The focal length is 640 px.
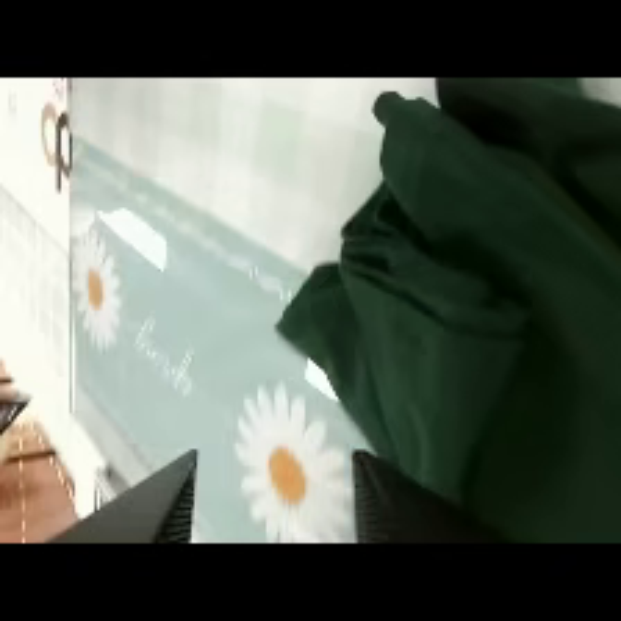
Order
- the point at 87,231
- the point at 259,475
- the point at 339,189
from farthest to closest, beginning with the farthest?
1. the point at 87,231
2. the point at 259,475
3. the point at 339,189

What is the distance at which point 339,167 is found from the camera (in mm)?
303

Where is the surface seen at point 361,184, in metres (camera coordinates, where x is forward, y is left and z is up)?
(0.293, -0.042, 0.074)

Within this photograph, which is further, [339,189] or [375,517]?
[339,189]

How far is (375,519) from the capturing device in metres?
0.169

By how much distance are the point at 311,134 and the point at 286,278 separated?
0.260 feet

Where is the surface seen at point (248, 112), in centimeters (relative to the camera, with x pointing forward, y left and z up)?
(35.5, 1.2, 13.0)

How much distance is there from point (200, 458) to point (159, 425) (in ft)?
0.229

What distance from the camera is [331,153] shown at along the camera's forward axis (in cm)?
30.6

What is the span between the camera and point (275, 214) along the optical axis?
0.353 m

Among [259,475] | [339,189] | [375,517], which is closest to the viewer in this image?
[375,517]

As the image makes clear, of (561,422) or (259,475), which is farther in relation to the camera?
(259,475)

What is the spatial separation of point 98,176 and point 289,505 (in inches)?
13.20

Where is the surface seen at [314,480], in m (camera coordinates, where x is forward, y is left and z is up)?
(0.371, -0.026, -0.079)

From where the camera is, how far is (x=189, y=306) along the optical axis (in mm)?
457

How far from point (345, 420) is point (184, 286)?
7.07 inches

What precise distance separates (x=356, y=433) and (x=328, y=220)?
110mm

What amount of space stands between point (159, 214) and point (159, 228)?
0.010 metres

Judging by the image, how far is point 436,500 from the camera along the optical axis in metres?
0.155

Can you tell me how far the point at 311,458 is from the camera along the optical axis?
1.212 ft

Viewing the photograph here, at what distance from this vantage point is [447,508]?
150mm

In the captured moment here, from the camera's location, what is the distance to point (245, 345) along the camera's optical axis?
406mm

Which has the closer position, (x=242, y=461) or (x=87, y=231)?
(x=242, y=461)
